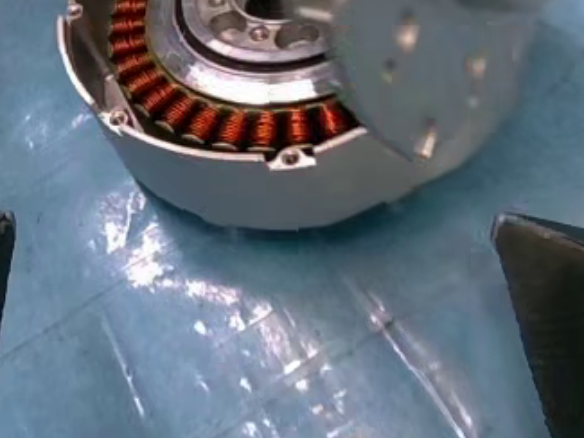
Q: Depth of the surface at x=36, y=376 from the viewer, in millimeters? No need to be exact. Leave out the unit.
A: 139
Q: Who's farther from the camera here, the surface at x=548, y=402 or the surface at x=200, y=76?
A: surface at x=200, y=76
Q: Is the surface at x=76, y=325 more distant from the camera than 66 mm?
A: Yes.
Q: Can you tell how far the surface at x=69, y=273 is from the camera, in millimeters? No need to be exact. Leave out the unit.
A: 149
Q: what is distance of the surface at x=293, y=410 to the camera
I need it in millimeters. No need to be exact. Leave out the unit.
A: 130
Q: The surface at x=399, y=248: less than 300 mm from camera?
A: Yes.
